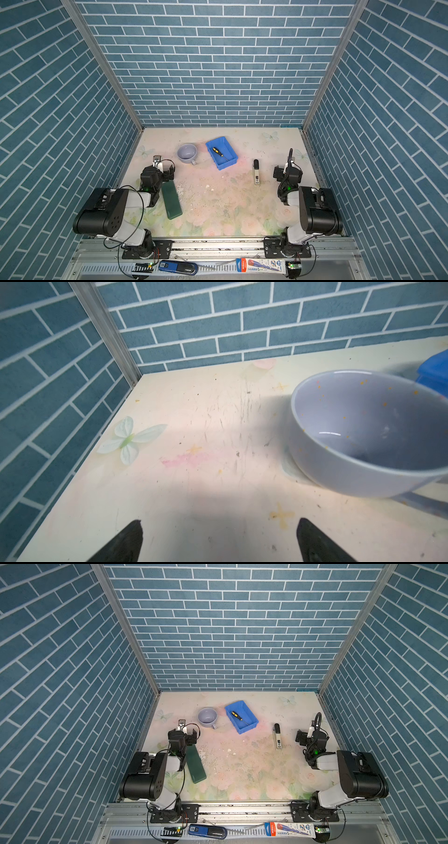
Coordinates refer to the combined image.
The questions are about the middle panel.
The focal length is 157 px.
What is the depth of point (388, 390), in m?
0.150
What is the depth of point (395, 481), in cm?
10.4
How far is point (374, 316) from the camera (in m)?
0.334
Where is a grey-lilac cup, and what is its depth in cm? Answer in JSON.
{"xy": [363, 432], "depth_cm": 17.8}
